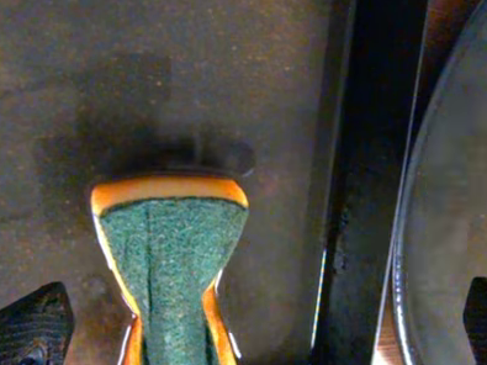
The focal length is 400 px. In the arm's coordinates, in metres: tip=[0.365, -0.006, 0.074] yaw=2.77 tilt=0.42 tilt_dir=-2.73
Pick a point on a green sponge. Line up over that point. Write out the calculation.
Green sponge: pixel (173, 236)
Where the gripper would land: (226, 235)
Offset right in the image ≈ -0.018 m
Offset up in the image ≈ 0.002 m
Image right, in the arm's axes = (cos(yaw), sin(yaw)) = (cos(2.77), sin(2.77)) = (-0.932, 0.363)
Image up, in the arm's axes = (-sin(yaw), cos(yaw)) = (-0.363, -0.932)
Move = offset right * image right + offset up * image up = -0.018 * (-0.932, 0.363) + 0.002 * (-0.363, -0.932) = (0.016, -0.008) m
New position = tip + move = (0.365, -0.006) + (0.016, -0.008) = (0.381, -0.014) m
Length of the move = sqrt(0.016^2 + (-0.008)^2) = 0.018 m
Lined up already (within 0.02 m)? 0.018 < 0.02, so yes
